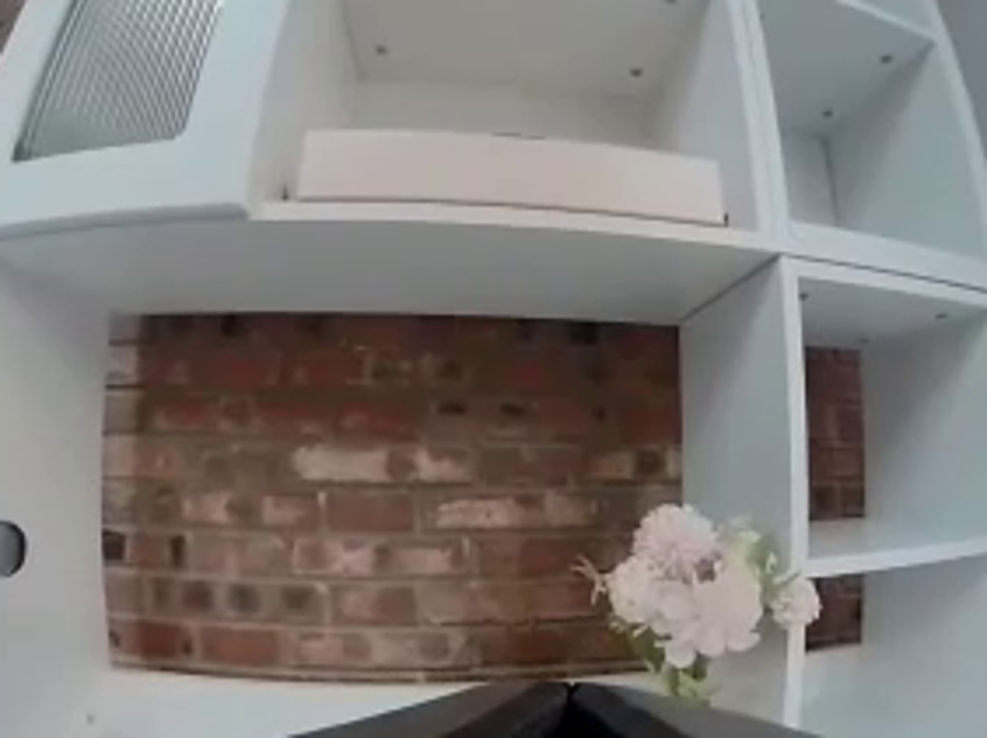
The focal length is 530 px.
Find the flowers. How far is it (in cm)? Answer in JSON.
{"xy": [705, 582], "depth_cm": 34.9}
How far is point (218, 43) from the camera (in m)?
0.312
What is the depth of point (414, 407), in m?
0.643
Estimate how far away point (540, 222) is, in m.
0.368
